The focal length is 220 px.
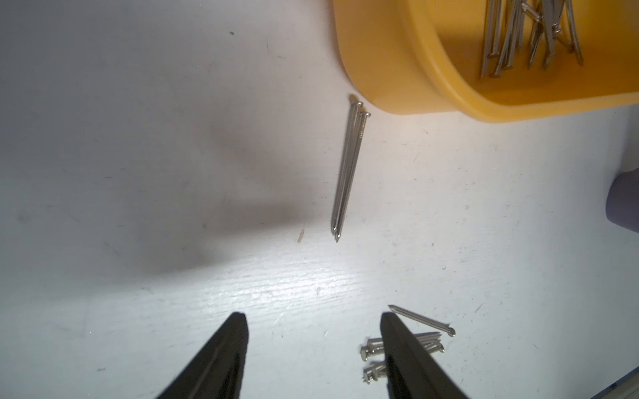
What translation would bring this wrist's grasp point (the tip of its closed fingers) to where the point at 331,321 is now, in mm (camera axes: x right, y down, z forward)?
(10, 27, 53)

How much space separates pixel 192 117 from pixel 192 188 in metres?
0.031

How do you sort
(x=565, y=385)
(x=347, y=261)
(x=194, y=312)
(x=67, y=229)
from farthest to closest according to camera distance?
(x=565, y=385) > (x=347, y=261) > (x=194, y=312) > (x=67, y=229)

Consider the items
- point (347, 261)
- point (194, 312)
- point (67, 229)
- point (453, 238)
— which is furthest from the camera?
point (453, 238)

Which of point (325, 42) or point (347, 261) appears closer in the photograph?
point (325, 42)

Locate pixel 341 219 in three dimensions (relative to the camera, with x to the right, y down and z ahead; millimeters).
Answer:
(15, 14, 137)

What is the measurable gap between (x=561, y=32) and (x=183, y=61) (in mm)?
269

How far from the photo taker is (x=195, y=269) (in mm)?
114

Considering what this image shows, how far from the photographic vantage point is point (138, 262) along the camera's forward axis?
0.105 m

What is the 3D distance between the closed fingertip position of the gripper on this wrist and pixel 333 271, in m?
0.049

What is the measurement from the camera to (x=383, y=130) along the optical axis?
0.456 ft

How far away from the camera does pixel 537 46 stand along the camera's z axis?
168mm

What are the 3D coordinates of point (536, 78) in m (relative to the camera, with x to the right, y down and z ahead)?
(0.174, -0.087, 0.177)

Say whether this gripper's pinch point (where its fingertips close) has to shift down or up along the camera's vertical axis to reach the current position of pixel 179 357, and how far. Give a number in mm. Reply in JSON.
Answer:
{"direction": "down", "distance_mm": 30}

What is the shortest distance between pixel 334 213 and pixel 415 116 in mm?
80

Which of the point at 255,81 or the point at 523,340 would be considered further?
the point at 523,340

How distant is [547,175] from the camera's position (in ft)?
0.684

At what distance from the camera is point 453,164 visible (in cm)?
16.4

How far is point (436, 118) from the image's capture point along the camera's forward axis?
0.153 m

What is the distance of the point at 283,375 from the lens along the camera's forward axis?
142 millimetres

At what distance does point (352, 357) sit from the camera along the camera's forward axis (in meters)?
0.160

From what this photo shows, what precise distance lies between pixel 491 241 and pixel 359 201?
5.52 inches

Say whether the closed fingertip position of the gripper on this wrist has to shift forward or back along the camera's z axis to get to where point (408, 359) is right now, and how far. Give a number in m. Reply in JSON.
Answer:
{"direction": "back", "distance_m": 0.026}

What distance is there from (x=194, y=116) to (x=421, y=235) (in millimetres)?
159

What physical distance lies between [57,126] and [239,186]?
71 millimetres

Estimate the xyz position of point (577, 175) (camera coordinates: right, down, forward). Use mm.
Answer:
(264, -19, 226)

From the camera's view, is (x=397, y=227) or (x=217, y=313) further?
(x=397, y=227)
